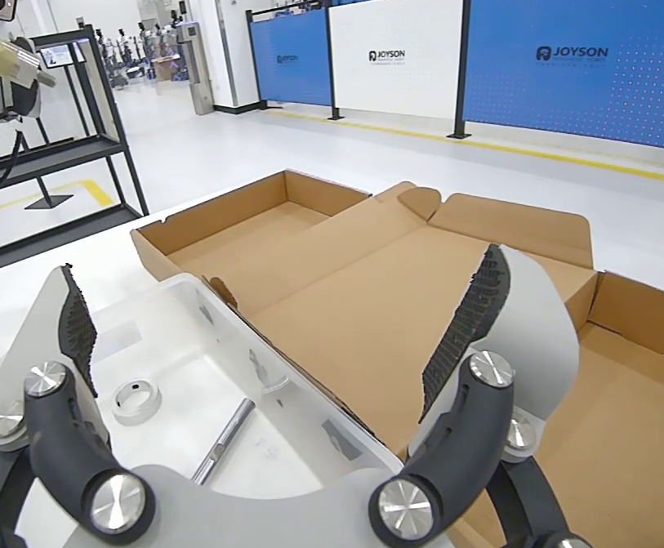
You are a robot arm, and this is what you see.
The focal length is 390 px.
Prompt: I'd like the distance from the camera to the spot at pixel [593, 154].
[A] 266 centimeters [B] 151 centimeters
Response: A

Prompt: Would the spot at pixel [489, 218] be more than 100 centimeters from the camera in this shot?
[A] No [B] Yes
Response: A

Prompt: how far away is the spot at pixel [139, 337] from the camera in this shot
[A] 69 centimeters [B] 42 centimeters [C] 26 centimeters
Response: B

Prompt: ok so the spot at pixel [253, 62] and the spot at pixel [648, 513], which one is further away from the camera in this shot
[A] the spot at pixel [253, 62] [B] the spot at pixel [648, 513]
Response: A

